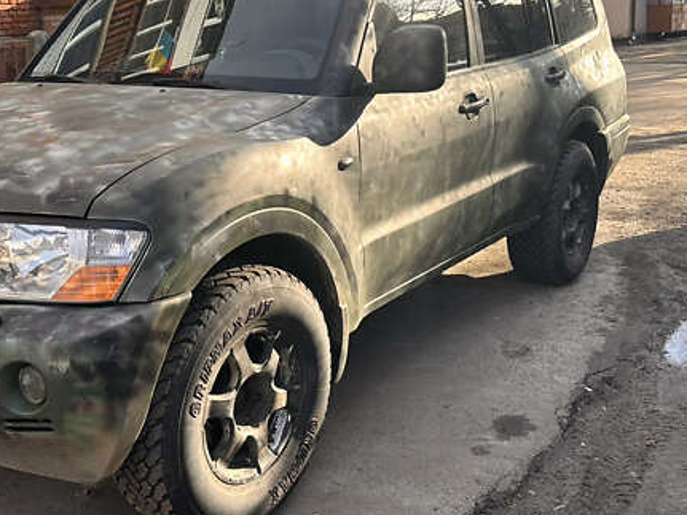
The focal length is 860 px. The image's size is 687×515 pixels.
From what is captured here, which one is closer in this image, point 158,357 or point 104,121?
point 158,357

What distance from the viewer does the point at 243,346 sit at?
8.57ft

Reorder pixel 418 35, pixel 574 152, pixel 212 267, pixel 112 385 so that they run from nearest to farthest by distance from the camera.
pixel 112 385, pixel 212 267, pixel 418 35, pixel 574 152

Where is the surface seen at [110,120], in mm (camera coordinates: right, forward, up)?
(-764, 2746, 449)

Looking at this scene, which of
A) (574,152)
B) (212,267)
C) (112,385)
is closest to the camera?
(112,385)

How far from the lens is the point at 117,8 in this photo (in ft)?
12.2

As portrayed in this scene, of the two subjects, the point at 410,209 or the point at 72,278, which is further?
the point at 410,209

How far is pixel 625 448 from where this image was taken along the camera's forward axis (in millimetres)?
3350

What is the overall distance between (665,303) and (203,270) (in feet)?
10.9

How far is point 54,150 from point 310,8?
4.11 ft

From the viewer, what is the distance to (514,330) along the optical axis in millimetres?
4498

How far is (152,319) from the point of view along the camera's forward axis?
2211 millimetres

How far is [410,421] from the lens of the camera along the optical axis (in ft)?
11.6

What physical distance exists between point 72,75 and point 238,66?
0.85 m

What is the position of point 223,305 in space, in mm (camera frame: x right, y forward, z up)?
(-345, 2459, -137)

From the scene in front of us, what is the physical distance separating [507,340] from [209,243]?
2.36 meters

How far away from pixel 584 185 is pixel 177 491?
134 inches

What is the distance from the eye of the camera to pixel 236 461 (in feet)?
9.03

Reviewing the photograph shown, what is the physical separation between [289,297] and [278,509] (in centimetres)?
73

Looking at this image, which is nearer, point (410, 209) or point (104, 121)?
point (104, 121)

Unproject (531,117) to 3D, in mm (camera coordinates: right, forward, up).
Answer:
(928, 4358, 702)

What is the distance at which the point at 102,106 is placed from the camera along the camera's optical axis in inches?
116

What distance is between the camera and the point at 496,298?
4969 mm
